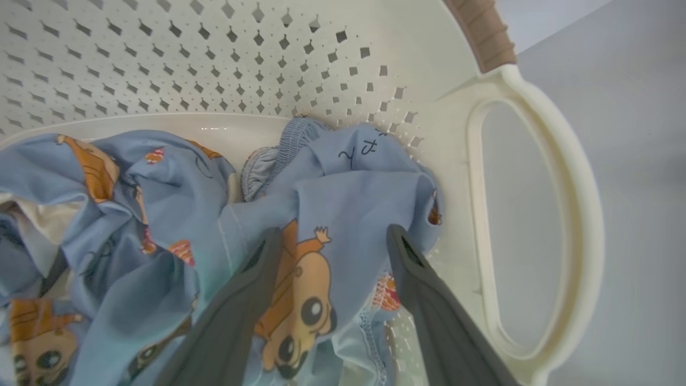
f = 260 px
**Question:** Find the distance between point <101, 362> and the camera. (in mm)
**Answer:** Around 99 mm

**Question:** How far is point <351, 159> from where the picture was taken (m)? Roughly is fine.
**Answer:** Around 0.14 m

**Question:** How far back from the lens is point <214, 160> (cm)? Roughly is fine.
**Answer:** Around 16 cm

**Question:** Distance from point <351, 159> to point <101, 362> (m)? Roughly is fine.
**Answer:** Around 0.14 m

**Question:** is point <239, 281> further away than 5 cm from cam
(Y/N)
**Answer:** Y

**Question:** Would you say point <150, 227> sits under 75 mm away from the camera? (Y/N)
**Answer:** N

